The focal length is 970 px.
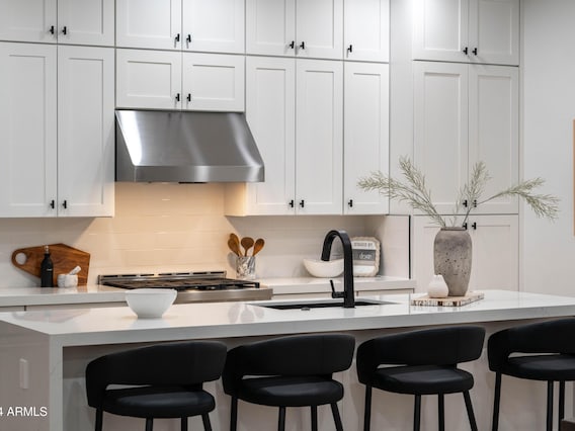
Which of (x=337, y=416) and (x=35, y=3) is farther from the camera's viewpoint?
(x=35, y=3)

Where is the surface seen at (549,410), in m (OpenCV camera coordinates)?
(1.19, 0.89, 4.42)

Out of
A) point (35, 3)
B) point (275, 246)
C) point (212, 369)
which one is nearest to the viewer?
point (212, 369)

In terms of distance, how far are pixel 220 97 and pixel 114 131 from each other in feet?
2.34

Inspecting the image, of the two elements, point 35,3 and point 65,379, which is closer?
point 65,379

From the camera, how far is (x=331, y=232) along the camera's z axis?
4.48 meters

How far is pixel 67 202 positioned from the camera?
19.0 feet

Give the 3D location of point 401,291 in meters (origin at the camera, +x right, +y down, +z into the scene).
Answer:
(0.75, 0.51, 6.43)

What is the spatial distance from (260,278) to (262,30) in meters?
1.67

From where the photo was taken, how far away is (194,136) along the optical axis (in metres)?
6.02

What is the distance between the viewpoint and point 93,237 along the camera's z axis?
20.4ft

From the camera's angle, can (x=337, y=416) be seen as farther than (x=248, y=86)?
No

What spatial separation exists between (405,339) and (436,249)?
30.4 inches

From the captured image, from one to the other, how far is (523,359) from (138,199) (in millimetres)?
2879

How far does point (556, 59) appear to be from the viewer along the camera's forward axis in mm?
6513

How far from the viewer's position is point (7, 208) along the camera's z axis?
5.65 metres

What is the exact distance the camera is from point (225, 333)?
12.5ft

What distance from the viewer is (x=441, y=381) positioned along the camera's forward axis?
403 cm

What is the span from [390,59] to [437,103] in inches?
18.0

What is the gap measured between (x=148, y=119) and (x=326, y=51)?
1318 millimetres

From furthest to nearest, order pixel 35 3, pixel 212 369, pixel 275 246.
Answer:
pixel 275 246
pixel 35 3
pixel 212 369

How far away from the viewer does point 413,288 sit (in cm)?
645

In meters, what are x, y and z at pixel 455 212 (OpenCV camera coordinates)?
(1.14, -0.02, 6.60)
